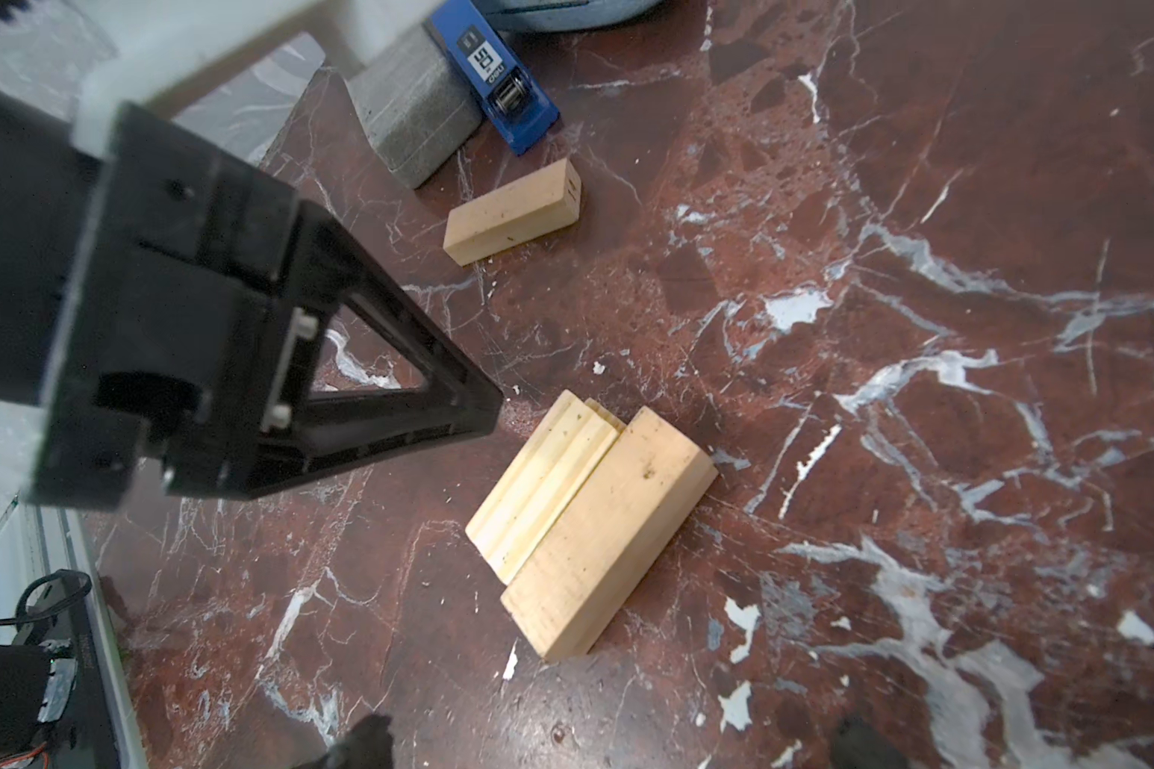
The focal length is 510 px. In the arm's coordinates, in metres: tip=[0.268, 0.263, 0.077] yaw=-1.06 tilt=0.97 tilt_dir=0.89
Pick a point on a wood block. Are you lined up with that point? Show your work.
Wood block: at (602, 546)
Spot straight below the gripper: (710, 719)
Gap right in the image: about -0.021 m
Gap up in the image: about 0.045 m
Image right, in the arm's axes = (cos(yaw), sin(yaw)) = (cos(-1.06), sin(-1.06)) = (0.489, -0.872)
Image up, in the arm's axes = (-sin(yaw), cos(yaw)) = (0.872, 0.489)
Move = gap right * image right + gap up * image up = -0.021 * (0.489, -0.872) + 0.045 * (0.872, 0.489) = (0.029, 0.040) m
Goal = tip + move = (0.268, 0.263) + (0.029, 0.040) = (0.297, 0.303) m
Length of the move = sqrt(0.029^2 + 0.040^2) = 0.049 m
Lined up (within 0.02 m)? 0.049 >= 0.02, so no
